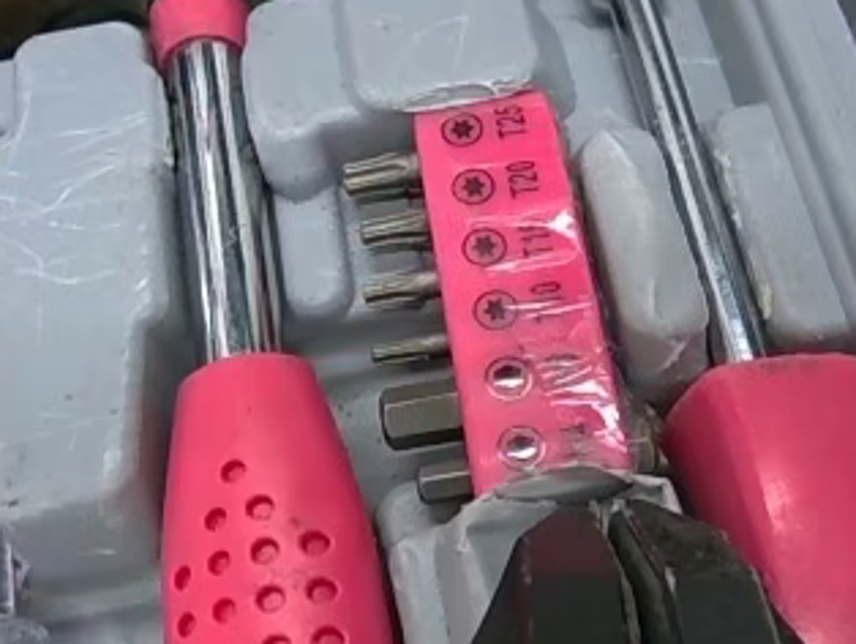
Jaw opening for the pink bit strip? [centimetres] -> 1.6
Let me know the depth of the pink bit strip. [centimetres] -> 11.0
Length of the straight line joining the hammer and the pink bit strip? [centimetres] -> 3.6
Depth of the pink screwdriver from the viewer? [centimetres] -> 9.8
